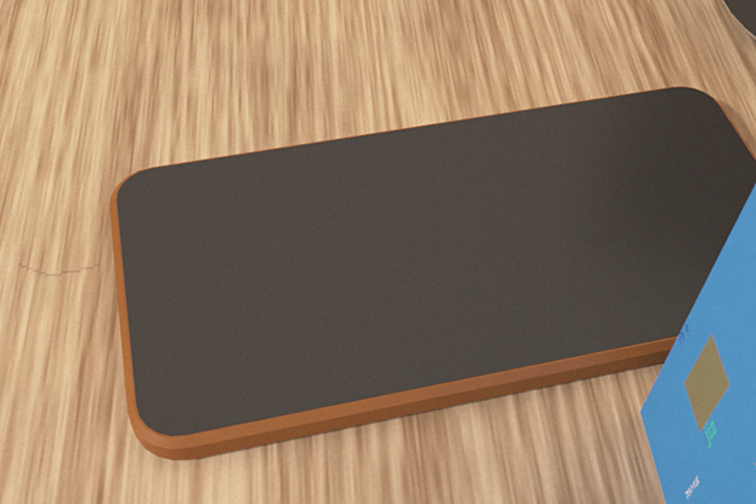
How much distance separates the camera from the phone at (416, 265)? Use a full sentence.
As far as I can tell, the phone at (416, 265) is 20.8 cm from the camera.
How much distance separates the camera from point (735, 227)? Use a full sentence.
As far as I can tell, point (735, 227) is 14.7 cm from the camera.
How much distance separates the camera from point (449, 245)? Use a full sentence.
As far as I can tell, point (449, 245) is 21.1 cm from the camera.
How much distance separates the camera from point (587, 140)? Use a full sentence.
As far as I can tell, point (587, 140) is 23.3 cm from the camera.
How much distance separates the camera from point (687, 187)? Use a full sentence.
As far as I can tell, point (687, 187) is 22.4 cm from the camera.
How much distance separates the camera from point (513, 268)? Use a full sentence.
As far as I can tell, point (513, 268) is 20.8 cm from the camera.
